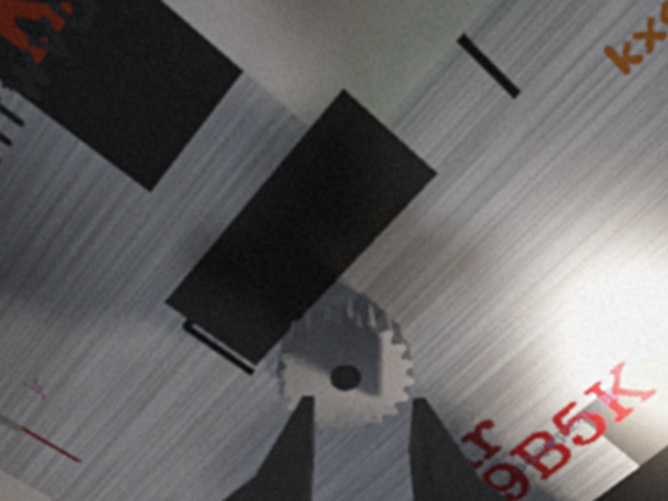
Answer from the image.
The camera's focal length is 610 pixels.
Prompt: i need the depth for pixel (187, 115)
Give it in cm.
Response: ~13.4 cm

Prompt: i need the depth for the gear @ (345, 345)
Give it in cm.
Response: ~14.5 cm

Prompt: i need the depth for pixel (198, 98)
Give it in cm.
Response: ~13.2 cm

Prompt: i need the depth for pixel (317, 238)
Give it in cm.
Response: ~14.4 cm

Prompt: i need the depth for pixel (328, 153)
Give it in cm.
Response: ~13.7 cm

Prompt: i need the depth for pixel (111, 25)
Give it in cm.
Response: ~12.7 cm

